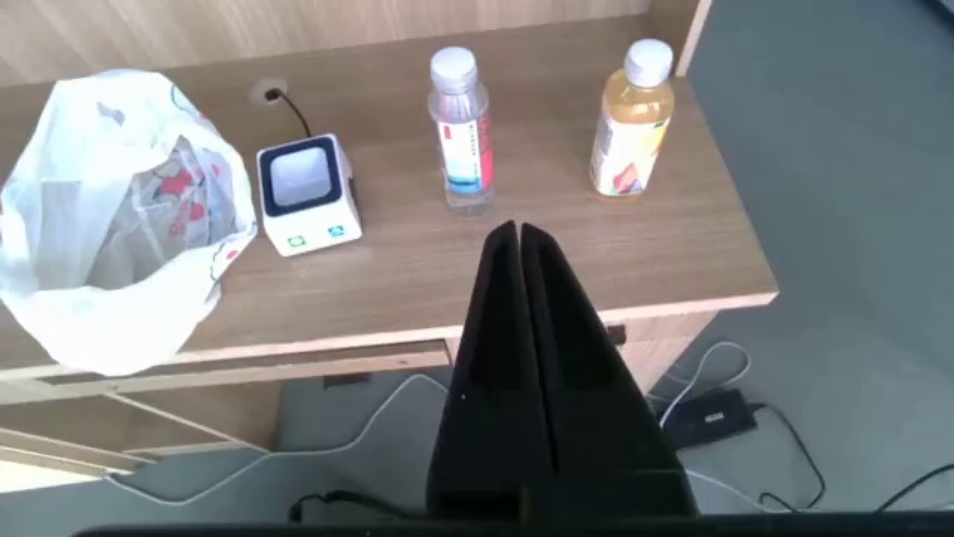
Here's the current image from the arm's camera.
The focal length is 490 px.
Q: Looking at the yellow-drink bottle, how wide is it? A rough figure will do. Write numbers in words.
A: six centimetres
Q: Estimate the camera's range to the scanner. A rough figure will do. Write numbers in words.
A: fifty-two centimetres
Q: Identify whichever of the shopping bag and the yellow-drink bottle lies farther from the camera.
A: the shopping bag
